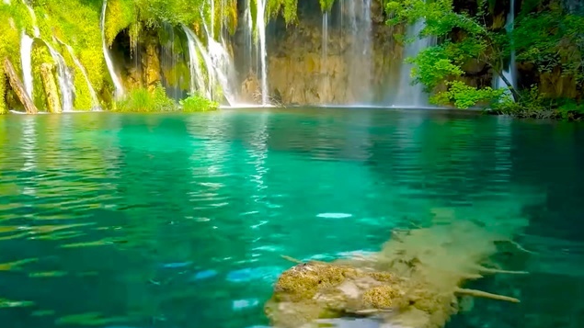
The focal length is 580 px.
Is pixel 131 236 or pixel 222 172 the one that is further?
pixel 222 172

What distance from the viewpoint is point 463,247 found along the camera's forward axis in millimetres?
4104

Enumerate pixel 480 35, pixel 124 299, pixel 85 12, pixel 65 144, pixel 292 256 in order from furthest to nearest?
pixel 85 12 > pixel 480 35 > pixel 65 144 > pixel 292 256 > pixel 124 299

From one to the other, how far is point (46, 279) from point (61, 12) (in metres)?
19.3

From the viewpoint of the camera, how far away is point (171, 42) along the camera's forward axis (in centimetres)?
2330

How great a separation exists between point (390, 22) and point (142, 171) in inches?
430

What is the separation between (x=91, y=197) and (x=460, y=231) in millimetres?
3363

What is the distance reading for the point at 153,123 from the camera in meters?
14.6

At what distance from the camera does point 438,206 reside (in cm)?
541

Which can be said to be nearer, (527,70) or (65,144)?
(65,144)

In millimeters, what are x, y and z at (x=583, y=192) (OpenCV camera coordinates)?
(2873, 274, 5984)

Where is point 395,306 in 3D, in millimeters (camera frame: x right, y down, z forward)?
(514, 710, 2972)

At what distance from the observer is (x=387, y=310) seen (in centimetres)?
294

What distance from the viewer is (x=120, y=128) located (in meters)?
12.9

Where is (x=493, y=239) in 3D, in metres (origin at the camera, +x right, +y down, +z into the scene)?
(1.45, 0.54, 4.34)

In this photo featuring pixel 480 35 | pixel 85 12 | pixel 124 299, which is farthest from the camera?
pixel 85 12

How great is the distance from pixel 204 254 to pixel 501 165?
16.8 feet

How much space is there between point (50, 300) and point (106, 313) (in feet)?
1.20

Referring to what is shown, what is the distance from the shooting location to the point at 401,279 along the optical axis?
3.30m

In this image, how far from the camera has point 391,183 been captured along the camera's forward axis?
6.51 m

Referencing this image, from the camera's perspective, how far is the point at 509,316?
296 centimetres

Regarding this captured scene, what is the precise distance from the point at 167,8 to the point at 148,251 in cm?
1904

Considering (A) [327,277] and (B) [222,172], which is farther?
(B) [222,172]
